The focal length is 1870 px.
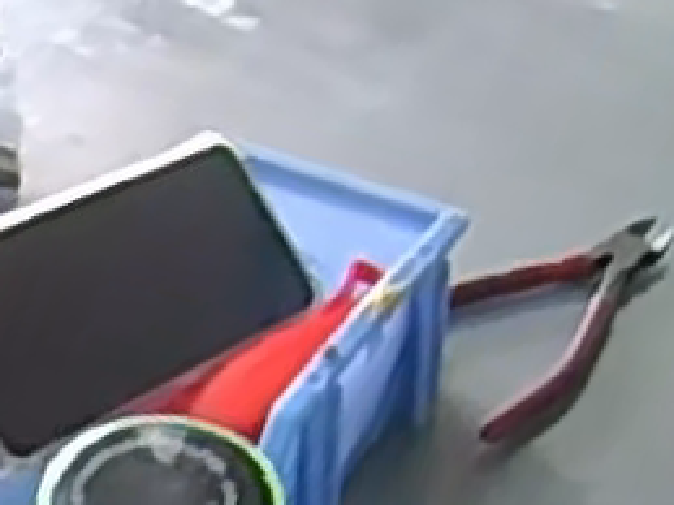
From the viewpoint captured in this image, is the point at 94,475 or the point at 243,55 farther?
the point at 243,55

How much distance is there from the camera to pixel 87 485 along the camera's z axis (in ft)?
1.623

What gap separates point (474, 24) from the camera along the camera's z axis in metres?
1.012

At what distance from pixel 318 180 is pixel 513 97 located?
22.7 centimetres

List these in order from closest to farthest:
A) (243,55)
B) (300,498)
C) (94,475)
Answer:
1. (94,475)
2. (300,498)
3. (243,55)

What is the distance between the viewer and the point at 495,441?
0.706m

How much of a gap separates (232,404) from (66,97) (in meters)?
0.300

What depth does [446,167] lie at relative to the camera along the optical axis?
0.880 metres

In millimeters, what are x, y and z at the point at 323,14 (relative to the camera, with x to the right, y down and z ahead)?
(-7, -129, 1012)

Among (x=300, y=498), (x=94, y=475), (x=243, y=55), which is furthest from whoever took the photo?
(x=243, y=55)

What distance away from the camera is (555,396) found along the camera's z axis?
72.7 cm

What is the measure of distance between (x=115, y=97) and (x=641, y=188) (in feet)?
0.860

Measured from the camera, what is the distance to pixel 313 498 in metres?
0.636

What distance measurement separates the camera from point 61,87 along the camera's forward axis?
36.45 inches

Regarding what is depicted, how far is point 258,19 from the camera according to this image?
1005 mm

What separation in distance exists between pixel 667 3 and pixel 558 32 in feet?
0.255

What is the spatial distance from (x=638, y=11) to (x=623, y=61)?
0.073 meters

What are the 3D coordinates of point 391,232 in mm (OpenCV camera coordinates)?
(21, -8, 721)

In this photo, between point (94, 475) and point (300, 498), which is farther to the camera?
point (300, 498)

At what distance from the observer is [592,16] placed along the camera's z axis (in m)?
1.021

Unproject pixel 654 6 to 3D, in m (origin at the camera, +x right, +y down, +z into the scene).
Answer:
(0.177, -0.137, 1.031)

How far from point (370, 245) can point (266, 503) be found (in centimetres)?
23.0
